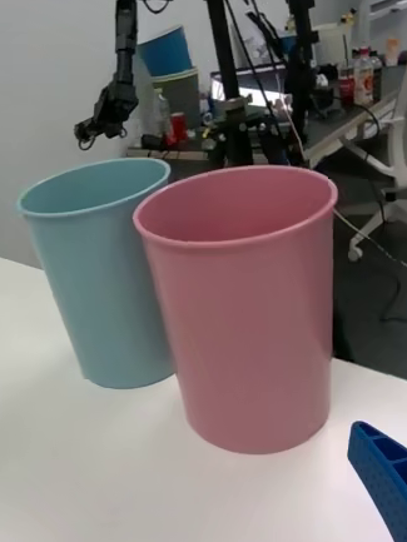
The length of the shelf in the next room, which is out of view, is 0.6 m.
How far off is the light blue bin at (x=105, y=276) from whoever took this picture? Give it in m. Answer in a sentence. The depth is 0.48 metres.
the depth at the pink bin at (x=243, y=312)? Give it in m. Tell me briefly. 0.37 metres from the camera.
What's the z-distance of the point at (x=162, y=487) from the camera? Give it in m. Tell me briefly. Somewhere near 0.43 metres.
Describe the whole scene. A pink bin and a light blue bin stand side by side on a white surface, with part of a blue object at the lower right. Behind them are black robotic equipment, cables and a cluttered desk with bottles and more bins. Part of a white chair is visible at the right.
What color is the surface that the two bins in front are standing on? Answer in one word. White
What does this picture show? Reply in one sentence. It shows two open, empty-looking bins, one pink and one light blue, on a white table in a room with robotic equipment and a cluttered desk.
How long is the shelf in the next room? 0.6 m
